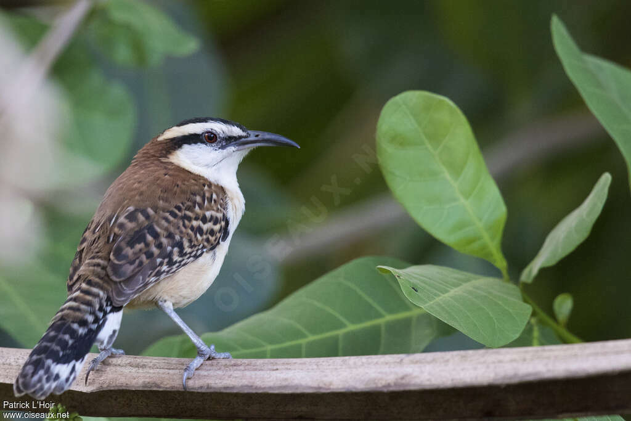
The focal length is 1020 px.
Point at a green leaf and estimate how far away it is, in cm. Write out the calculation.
Pixel: (326, 320)
Opposite edges: (145, 352), (435, 317)
Span in the image = sqrt((435 - 145)^2 + (352 - 317)^2) = 292 px
Actual span ≈ 12.6 cm
Depth = focal length * actual span / span in the image = 1020 * 12.6 / 292 = 44.0 cm
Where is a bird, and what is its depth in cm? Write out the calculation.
Pixel: (150, 246)
Opposite edges: (38, 397), (240, 125)
Span in the image = sqrt((240 - 38)^2 + (397 - 125)^2) = 339 px
Actual span ≈ 14.4 cm
Depth = focal length * actual span / span in the image = 1020 * 14.4 / 339 = 43.3 cm
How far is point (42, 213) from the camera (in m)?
0.528
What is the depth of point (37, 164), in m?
0.513
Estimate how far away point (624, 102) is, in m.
0.469
